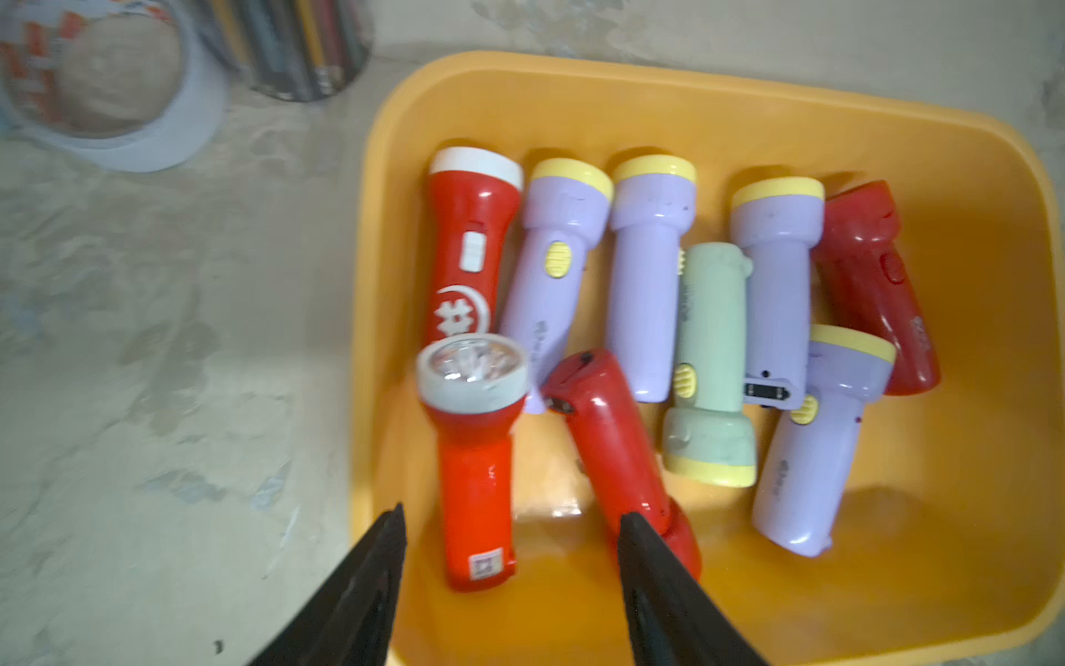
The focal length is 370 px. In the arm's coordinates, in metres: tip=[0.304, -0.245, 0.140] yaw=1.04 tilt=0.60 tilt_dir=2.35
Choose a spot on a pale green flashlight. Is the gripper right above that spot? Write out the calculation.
Pale green flashlight: at (708, 433)
Going straight down, the gripper lands at: (490, 460)
Error right in the picture: about 0.115 m
Error up in the picture: about 0.006 m
Picture right, in the arm's axes = (cos(yaw), sin(yaw)) = (cos(1.04), sin(1.04)) = (0.506, 0.862)
Picture up, in the arm's axes = (-sin(yaw), cos(yaw)) = (-0.862, 0.506)
Move = error right * picture right + error up * picture up = 0.115 * (0.506, 0.862) + 0.006 * (-0.862, 0.506) = (0.053, 0.102) m
New position = tip + move = (0.304, -0.245) + (0.053, 0.102) = (0.357, -0.143) m
Length of the move = sqrt(0.053^2 + 0.102^2) = 0.115 m
Lined up (within 0.02 m)? 0.115 >= 0.02, so no
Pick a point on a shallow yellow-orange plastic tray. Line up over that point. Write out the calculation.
Shallow yellow-orange plastic tray: at (937, 576)
Going straight down, the gripper lands at: (490, 460)
Error right in the picture: about 0.265 m
Error up in the picture: about -0.078 m
Picture right, in the arm's axes = (cos(yaw), sin(yaw)) = (cos(1.04), sin(1.04)) = (0.506, 0.862)
Picture up, in the arm's axes = (-sin(yaw), cos(yaw)) = (-0.862, 0.506)
Move = error right * picture right + error up * picture up = 0.265 * (0.506, 0.862) + (-0.078) * (-0.862, 0.506) = (0.201, 0.189) m
New position = tip + move = (0.304, -0.245) + (0.201, 0.189) = (0.505, -0.056) m
Length of the move = sqrt(0.201^2 + 0.189^2) = 0.276 m
Lined up before the move (within 0.02 m)? 0.276 >= 0.02, so no
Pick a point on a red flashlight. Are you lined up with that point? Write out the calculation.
Red flashlight: at (860, 262)
Going straight down, the gripper lands at: (490, 460)
Error right in the picture: about 0.227 m
Error up in the picture: about 0.096 m
Picture right, in the arm's axes = (cos(yaw), sin(yaw)) = (cos(1.04), sin(1.04)) = (0.506, 0.862)
Picture up, in the arm's axes = (-sin(yaw), cos(yaw)) = (-0.862, 0.506)
Move = error right * picture right + error up * picture up = 0.227 * (0.506, 0.862) + 0.096 * (-0.862, 0.506) = (0.032, 0.244) m
New position = tip + move = (0.304, -0.245) + (0.032, 0.244) = (0.336, -0.001) m
Length of the move = sqrt(0.032^2 + 0.244^2) = 0.246 m
Lined up (within 0.02 m)? 0.246 >= 0.02, so no
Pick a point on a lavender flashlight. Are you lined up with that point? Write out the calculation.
Lavender flashlight: at (652, 216)
Going straight down, the gripper lands at: (490, 460)
Error right in the picture: about 0.086 m
Error up in the picture: about 0.113 m
Picture right, in the arm's axes = (cos(yaw), sin(yaw)) = (cos(1.04), sin(1.04)) = (0.506, 0.862)
Picture up, in the arm's axes = (-sin(yaw), cos(yaw)) = (-0.862, 0.506)
Move = error right * picture right + error up * picture up = 0.086 * (0.506, 0.862) + 0.113 * (-0.862, 0.506) = (-0.054, 0.131) m
New position = tip + move = (0.304, -0.245) + (-0.054, 0.131) = (0.250, -0.114) m
Length of the move = sqrt((-0.054)^2 + 0.131^2) = 0.142 m
Lined up (within 0.02 m)? 0.142 >= 0.02, so no
